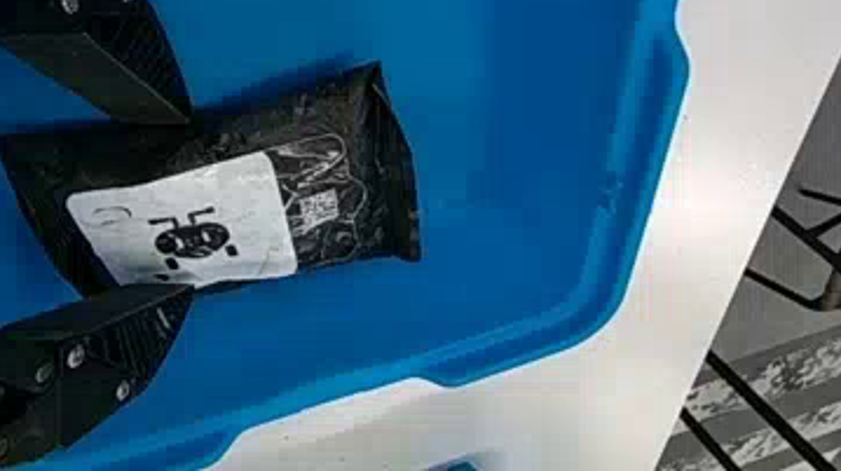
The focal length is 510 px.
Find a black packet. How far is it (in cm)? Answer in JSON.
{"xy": [254, 195], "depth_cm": 17.9}
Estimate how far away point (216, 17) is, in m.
0.174
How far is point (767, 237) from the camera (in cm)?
180.8
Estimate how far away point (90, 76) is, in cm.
14.0
